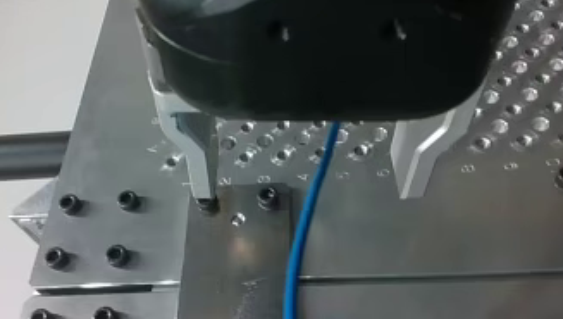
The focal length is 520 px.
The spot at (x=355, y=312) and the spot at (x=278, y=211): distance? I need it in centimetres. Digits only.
5.9
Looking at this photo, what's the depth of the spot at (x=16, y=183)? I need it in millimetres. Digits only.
1184
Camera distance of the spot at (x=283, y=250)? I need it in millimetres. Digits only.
240
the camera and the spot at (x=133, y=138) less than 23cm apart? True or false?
false
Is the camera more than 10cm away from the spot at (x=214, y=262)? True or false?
true
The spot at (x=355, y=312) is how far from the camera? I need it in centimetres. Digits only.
22.4
